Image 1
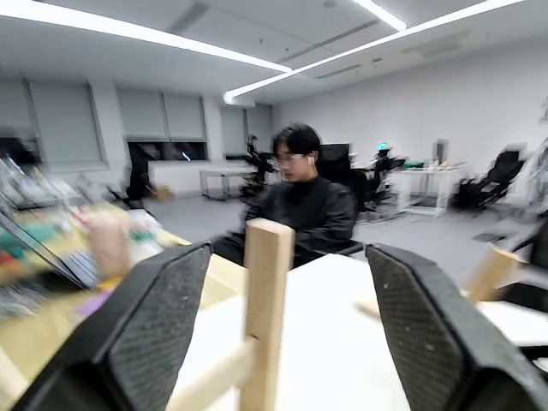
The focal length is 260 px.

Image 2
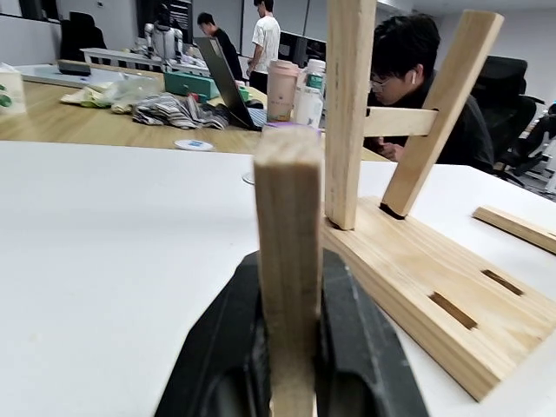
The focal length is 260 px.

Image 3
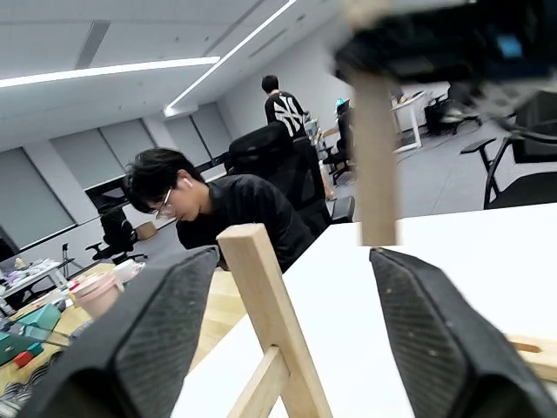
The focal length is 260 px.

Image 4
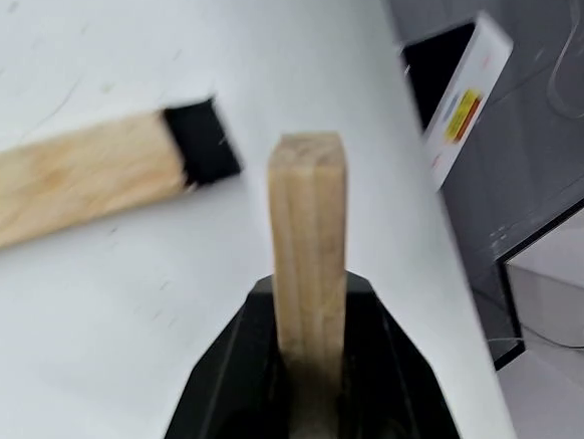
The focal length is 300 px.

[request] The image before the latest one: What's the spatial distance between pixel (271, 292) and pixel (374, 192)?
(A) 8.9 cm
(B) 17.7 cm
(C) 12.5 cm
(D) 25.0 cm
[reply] A
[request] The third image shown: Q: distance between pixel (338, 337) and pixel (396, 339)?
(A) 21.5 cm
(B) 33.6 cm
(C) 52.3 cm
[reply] B
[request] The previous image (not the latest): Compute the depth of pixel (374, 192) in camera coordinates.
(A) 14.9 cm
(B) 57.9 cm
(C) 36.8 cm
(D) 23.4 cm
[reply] A
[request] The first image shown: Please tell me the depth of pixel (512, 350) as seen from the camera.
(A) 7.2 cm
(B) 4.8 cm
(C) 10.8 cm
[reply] B
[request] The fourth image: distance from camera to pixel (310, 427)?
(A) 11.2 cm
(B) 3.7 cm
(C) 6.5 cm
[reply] C
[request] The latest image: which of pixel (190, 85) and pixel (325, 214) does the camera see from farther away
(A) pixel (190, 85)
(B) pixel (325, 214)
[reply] A
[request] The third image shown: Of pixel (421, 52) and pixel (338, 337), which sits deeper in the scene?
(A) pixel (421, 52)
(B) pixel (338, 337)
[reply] B
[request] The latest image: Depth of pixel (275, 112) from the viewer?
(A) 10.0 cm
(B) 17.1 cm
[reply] B
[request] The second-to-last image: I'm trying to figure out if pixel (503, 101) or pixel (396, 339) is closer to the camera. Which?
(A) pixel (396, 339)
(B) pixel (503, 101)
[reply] A
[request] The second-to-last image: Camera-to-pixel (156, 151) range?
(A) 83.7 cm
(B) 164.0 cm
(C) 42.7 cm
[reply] A
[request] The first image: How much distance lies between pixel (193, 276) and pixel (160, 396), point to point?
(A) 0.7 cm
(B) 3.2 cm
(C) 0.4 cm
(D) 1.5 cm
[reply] B
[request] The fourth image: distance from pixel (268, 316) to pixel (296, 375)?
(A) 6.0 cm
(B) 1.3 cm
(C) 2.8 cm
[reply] B
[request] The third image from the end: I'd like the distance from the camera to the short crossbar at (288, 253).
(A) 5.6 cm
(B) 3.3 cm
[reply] A
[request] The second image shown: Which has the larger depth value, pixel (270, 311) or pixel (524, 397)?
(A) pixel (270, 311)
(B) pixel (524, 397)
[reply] B
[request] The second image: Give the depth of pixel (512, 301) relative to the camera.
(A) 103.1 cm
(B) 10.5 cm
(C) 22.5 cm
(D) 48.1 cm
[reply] C
